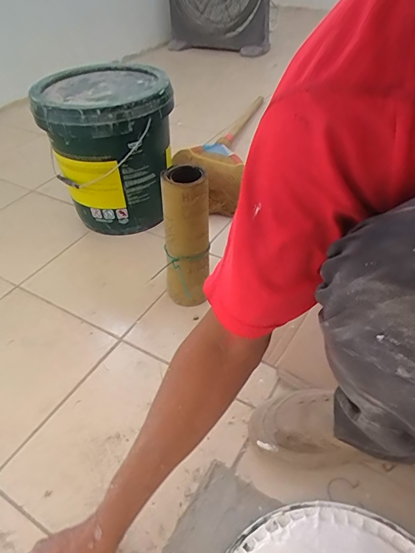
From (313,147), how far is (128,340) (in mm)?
589

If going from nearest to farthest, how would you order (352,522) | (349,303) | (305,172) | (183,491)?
(349,303) → (305,172) → (352,522) → (183,491)

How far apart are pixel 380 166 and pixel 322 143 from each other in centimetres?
4.0

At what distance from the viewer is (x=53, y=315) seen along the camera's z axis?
2.649ft

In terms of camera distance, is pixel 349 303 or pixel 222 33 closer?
pixel 349 303

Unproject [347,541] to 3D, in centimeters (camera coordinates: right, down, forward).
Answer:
(17.4, 32.8, 48.1)

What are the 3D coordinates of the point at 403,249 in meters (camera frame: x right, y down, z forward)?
(0.097, -0.014, 0.192)

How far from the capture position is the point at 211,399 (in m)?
0.422

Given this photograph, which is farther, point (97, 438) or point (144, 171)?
point (144, 171)

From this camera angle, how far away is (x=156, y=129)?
837mm

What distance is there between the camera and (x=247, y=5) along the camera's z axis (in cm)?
212.8

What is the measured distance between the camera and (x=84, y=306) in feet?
2.724

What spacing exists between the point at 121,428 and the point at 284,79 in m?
0.556

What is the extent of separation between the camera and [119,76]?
0.903 metres

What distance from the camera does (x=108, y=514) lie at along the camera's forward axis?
406 millimetres

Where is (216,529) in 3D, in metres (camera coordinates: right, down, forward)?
(0.013, 0.340, 0.521)

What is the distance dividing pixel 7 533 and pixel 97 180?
65.9cm

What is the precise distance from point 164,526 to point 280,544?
154 mm

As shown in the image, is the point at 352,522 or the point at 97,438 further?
the point at 97,438

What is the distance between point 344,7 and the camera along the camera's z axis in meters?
0.226

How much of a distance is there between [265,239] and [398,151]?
0.120 metres

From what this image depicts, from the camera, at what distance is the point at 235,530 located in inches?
20.49

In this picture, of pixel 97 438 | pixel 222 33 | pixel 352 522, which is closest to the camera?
pixel 352 522
